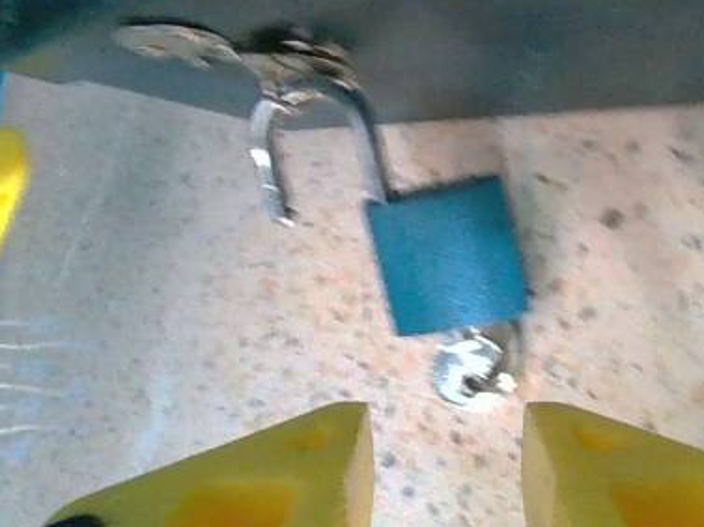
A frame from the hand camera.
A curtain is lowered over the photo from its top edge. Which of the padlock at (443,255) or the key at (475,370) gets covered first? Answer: the padlock
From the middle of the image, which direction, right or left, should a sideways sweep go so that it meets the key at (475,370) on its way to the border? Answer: right
